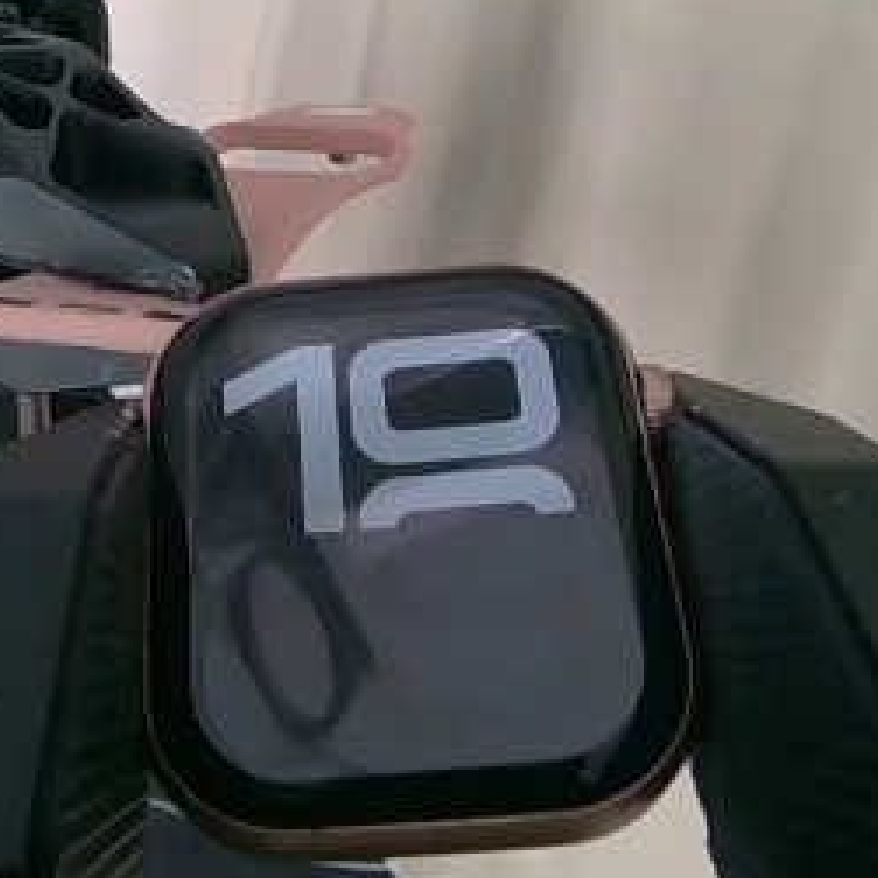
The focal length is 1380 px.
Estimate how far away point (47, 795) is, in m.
0.060
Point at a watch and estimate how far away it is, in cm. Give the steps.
Location: (421, 550)
Opposite edges: (395, 275), (429, 851)
Span in pixels = √((429 − 395)² + (851 − 275)²) = 577 px
True span ≈ 3.9 cm
Depth = focal length × true span ÷ span in pixels = 1380 × 3.9 ÷ 577 = 9.3 cm
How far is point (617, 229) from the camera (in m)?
0.238
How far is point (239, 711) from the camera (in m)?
0.087
